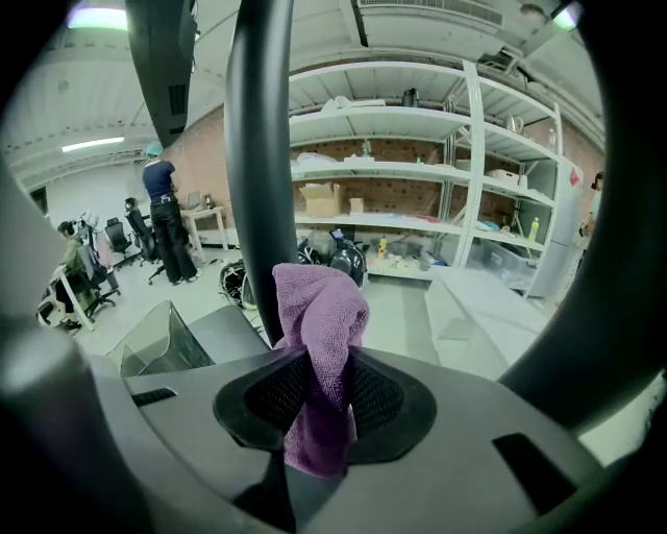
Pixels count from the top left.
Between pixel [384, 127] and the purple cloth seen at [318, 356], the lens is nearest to the purple cloth seen at [318, 356].
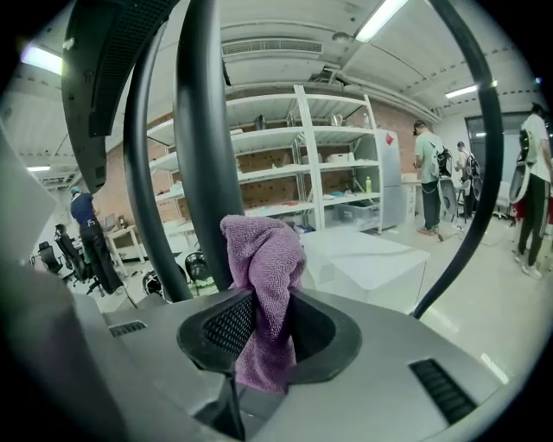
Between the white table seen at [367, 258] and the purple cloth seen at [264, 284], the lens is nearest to the purple cloth.
